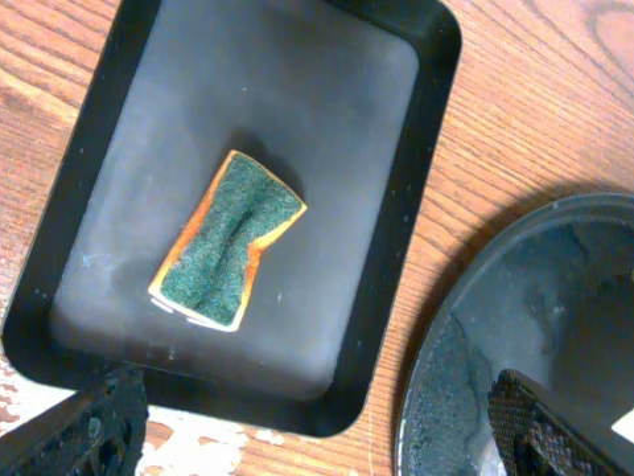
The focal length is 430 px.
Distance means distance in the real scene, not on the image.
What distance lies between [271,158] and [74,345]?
0.516ft

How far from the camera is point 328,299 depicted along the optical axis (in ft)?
0.924

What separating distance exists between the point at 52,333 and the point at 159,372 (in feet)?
0.201

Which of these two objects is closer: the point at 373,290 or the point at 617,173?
the point at 373,290

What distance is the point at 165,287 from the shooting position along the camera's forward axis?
22.7 centimetres

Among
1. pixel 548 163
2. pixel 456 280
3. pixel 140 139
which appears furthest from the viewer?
pixel 548 163

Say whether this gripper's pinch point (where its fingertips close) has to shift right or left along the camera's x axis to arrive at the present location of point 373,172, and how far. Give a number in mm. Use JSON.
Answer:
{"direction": "right", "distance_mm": 38}

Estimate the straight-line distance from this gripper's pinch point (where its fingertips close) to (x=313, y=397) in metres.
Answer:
0.195

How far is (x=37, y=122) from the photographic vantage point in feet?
0.777

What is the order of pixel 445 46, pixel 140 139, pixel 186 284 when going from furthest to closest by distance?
1. pixel 445 46
2. pixel 140 139
3. pixel 186 284

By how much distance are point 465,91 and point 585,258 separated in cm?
16.3

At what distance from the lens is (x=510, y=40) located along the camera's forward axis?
32.6cm

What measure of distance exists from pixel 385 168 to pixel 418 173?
1.26 inches

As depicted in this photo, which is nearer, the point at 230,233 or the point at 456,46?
the point at 230,233

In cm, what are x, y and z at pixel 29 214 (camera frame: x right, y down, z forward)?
(-15.8, -1.3, 23.5)

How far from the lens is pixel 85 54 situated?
24.4 cm

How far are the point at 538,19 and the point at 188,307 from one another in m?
0.337

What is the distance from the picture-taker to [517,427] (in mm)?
83

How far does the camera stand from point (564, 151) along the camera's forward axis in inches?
13.36

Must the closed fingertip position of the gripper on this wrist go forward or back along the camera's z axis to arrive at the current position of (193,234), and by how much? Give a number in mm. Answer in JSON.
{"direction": "forward", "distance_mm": 139}

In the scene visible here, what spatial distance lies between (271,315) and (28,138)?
170 millimetres

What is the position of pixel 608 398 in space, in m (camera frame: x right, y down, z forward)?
(0.236, 0.130, 0.342)

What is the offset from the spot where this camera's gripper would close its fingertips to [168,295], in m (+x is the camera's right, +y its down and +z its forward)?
(-0.078, -0.003, 0.132)

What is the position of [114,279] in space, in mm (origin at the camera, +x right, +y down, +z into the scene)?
(-116, 24, 245)

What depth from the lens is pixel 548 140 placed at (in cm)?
33.5

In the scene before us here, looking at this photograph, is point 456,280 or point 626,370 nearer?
point 456,280

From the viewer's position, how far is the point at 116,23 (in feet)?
0.730
